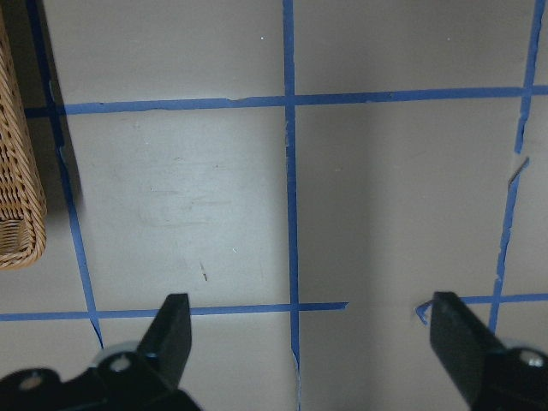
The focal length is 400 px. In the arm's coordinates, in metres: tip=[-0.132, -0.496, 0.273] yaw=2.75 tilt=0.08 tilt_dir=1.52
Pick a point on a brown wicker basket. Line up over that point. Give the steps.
Brown wicker basket: at (21, 193)
Spot straight below the gripper: (290, 168)
Offset right in the image ≈ -0.249 m
Offset up in the image ≈ -0.005 m
Image right, in the arm's axes = (cos(yaw), sin(yaw)) = (cos(2.75), sin(2.75)) = (-0.924, 0.382)
Image up, in the arm's axes = (-sin(yaw), cos(yaw)) = (-0.382, -0.924)
Move = offset right × image right + offset up × image up = -0.249 × (-0.924, 0.382) + (-0.005) × (-0.382, -0.924) = (0.232, -0.090) m
Target = tip + move = (-0.132, -0.496) + (0.232, -0.090) = (0.100, -0.586) m
Distance to move = √(0.232² + (-0.090)²) = 0.249 m
Lined up to begin with (within 0.02 m)? 0.249 ≥ 0.02, so no
